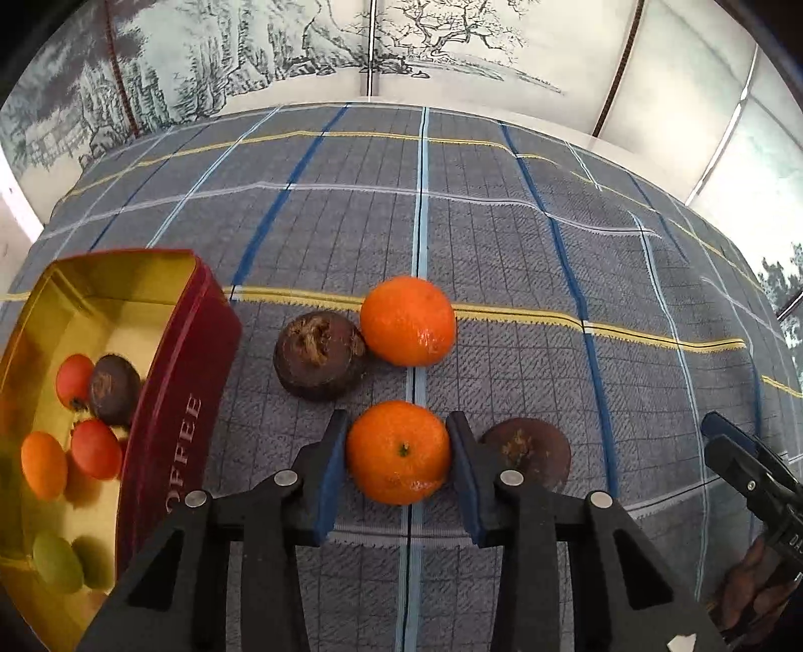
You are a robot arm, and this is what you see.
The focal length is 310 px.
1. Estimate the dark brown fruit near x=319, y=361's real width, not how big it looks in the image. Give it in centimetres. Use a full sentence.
The dark brown fruit near x=319, y=361 has a width of 3.8 cm.
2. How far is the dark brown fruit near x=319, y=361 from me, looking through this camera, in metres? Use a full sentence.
The dark brown fruit near x=319, y=361 lies at roughly 0.115 m from the camera.
